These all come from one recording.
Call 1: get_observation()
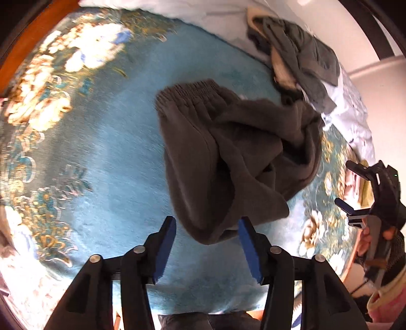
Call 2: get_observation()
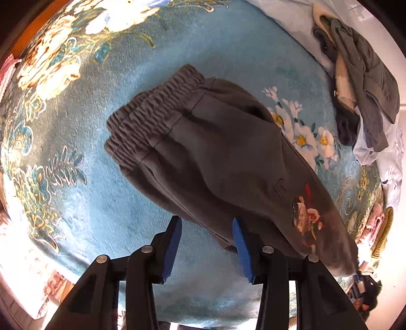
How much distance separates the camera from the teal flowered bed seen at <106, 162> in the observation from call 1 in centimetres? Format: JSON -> {"answer_cm": 24.1}
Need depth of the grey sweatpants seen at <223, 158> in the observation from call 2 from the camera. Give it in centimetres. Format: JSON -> {"answer_cm": 16.6}
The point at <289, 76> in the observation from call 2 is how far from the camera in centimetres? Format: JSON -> {"answer_cm": 20.7}
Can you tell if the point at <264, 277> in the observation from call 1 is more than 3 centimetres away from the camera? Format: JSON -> {"answer": true}
